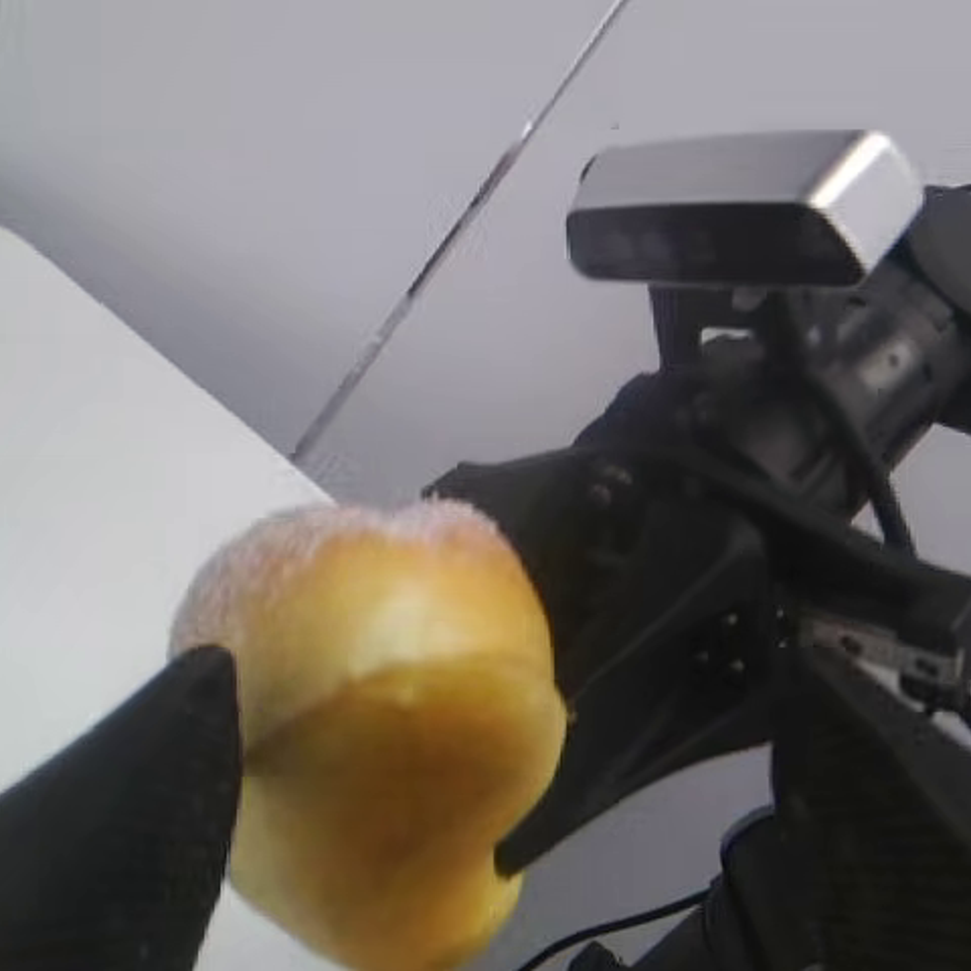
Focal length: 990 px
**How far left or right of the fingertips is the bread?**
0.015 meters to the left

